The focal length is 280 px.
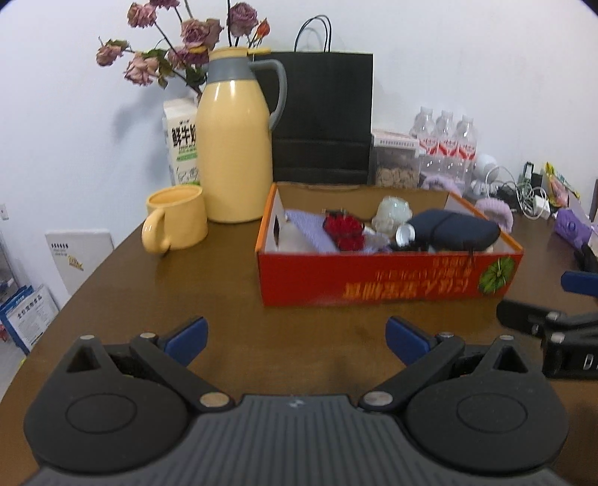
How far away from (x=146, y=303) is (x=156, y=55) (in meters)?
0.521

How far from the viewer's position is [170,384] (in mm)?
64

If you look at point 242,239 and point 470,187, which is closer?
point 242,239

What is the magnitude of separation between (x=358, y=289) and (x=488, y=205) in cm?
39.8

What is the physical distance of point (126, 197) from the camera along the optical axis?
0.761 meters

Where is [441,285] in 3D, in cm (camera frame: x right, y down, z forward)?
(16.5, 4.1, 28.9)

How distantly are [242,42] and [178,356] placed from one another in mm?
667

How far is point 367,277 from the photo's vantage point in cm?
27.9

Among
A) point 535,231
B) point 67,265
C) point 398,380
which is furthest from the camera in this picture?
point 67,265

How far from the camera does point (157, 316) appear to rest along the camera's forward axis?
285 mm

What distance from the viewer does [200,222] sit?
0.426 m

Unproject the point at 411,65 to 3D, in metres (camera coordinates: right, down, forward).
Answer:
(0.289, -0.467, 0.554)

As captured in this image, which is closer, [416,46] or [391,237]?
[391,237]

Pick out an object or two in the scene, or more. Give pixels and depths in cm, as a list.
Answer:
- red box (388, 283): 28.5 cm

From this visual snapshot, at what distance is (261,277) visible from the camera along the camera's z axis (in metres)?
0.281

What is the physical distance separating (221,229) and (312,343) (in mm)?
290

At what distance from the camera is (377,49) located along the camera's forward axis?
0.542 m

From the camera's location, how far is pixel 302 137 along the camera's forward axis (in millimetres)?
571
